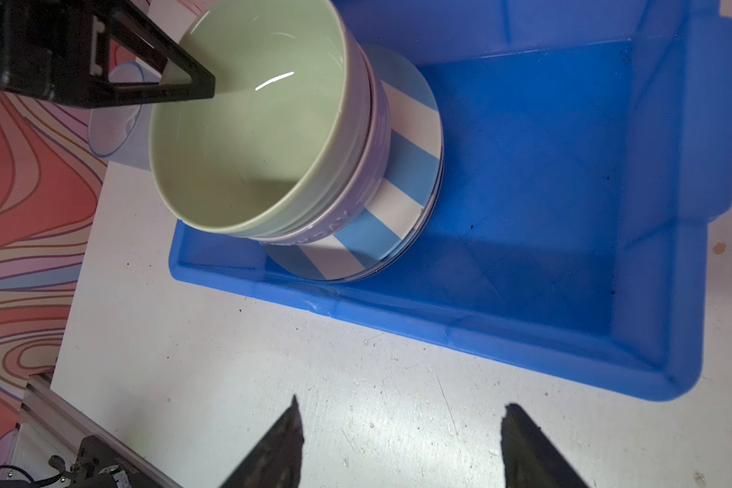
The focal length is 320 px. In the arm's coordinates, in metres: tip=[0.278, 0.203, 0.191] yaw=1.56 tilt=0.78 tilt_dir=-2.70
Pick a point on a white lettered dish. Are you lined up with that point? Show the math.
White lettered dish: pixel (356, 206)
Spot straight below the gripper: (487, 353)
Gap right in the image ≈ -0.066 m
Gap up in the image ≈ 0.096 m
Image right, in the arm's axes = (cos(yaw), sin(yaw)) = (cos(1.56), sin(1.56)) = (0.011, 1.000)
Image up, in the arm's axes = (-sin(yaw), cos(yaw)) = (-1.000, 0.011)
Move = gap right · image right + gap up · image up = -0.066 · (0.011, 1.000) + 0.096 · (-1.000, 0.011) = (-0.097, -0.065) m
Target = tip + move = (0.278, 0.203) + (-0.097, -0.065) = (0.181, 0.138) m
Length of the move = √((-0.097)² + (-0.065)²) = 0.117 m
Lined up (within 0.02 m)? 0.117 ≥ 0.02, so no
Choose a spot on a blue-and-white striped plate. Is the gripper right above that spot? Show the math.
Blue-and-white striped plate: pixel (409, 155)
Spot straight below the gripper: (487, 353)
Gap right in the image ≈ -0.046 m
Gap up in the image ≈ 0.147 m
Image right, in the arm's axes = (cos(yaw), sin(yaw)) = (cos(1.56), sin(1.56)) = (0.011, 1.000)
Image up, in the arm's axes = (-sin(yaw), cos(yaw)) = (-1.000, 0.011)
Move = gap right · image right + gap up · image up = -0.046 · (0.011, 1.000) + 0.147 · (-1.000, 0.011) = (-0.148, -0.044) m
Target = tip + move = (0.278, 0.203) + (-0.148, -0.044) = (0.130, 0.159) m
Length of the move = √((-0.148)² + (-0.044)²) = 0.154 m
Lined up (within 0.02 m)? 0.154 ≥ 0.02, so no
